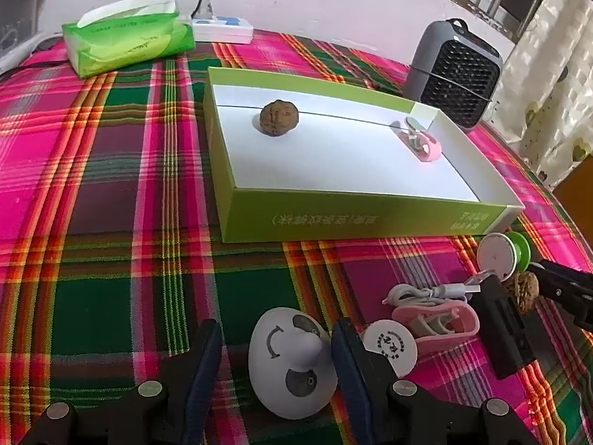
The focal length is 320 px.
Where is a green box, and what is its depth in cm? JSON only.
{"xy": [341, 177], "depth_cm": 21.6}
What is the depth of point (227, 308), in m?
0.14
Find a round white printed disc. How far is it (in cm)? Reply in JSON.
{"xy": [390, 338], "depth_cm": 12.4}
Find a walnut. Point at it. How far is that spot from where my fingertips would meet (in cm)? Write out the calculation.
Where the fingertips would meet: at (275, 328), depth ≈ 13.1 cm
Walnut: at (280, 116), depth ≈ 21.3 cm
Ahead = object depth - fingertip depth = 21.3 - 13.1 = 8.2 cm
Right of the fingertips ≈ 0.3 cm
Down from the fingertips ≈ -12.6 cm
Straight-line distance = sqrt(ahead^2 + right^2 + down^2) = sqrt(8.2^2 + 0.3^2 + (-12.6)^2) = 15.0 cm
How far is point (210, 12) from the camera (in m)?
0.37
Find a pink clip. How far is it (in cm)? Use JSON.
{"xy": [424, 144], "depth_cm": 26.0}
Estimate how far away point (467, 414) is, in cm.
6.6
